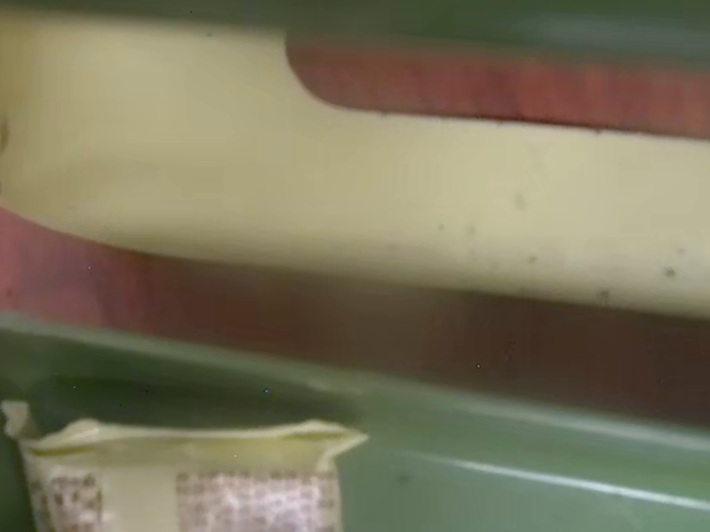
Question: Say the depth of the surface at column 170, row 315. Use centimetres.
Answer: 10.7 centimetres

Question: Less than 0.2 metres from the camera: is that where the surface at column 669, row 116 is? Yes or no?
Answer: Yes

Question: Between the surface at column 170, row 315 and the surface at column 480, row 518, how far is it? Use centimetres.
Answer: 5.6 centimetres

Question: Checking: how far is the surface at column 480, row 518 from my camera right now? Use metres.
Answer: 0.107 metres

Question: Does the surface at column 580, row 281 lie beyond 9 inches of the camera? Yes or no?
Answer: No

